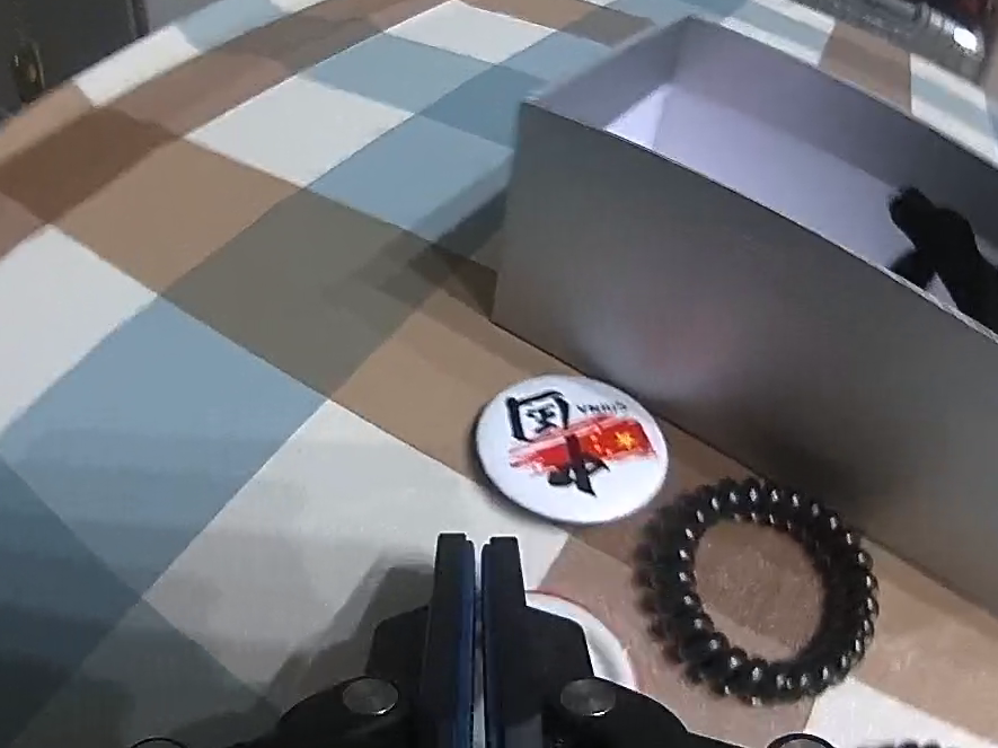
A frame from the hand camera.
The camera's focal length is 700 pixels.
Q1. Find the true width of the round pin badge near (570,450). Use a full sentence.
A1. The true width of the round pin badge near (570,450) is 1.7 inches.

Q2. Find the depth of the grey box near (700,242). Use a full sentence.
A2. The range from the camera to the grey box near (700,242) is 5.0 inches.

